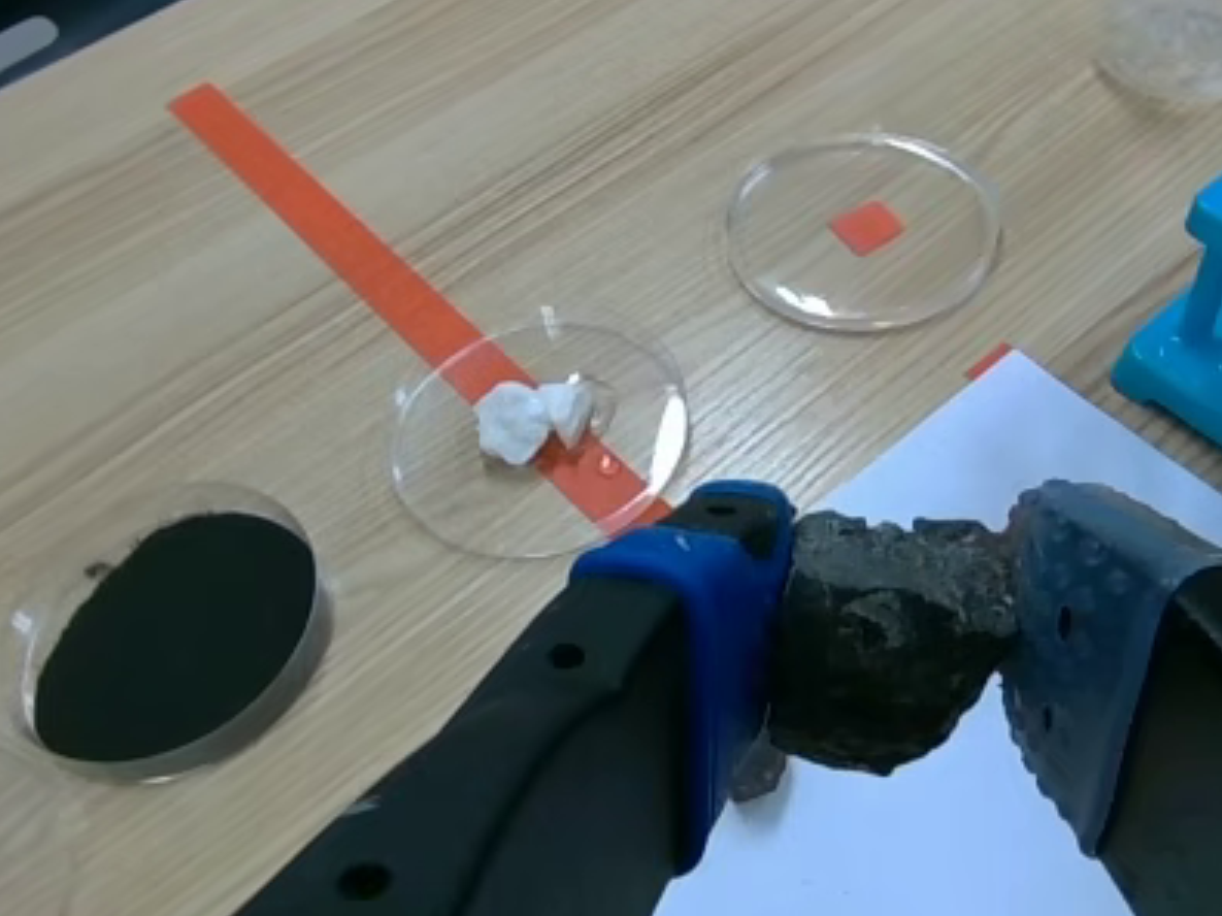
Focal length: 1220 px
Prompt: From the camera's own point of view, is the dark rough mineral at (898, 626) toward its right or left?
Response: Right

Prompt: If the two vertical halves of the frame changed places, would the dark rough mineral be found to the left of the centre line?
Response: Yes

